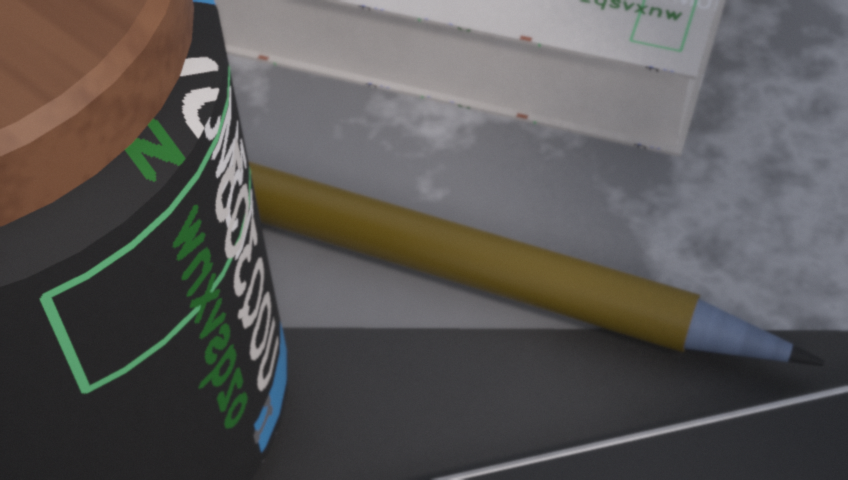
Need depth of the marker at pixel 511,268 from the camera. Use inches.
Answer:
About 10.4 in from the camera.
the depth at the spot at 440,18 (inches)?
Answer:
11.3 in from the camera.
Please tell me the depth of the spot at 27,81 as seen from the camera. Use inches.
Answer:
That's 6.2 in.
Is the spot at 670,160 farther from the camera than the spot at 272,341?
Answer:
yep
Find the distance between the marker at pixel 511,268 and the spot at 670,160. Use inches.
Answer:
Estimated: 2.1 in.
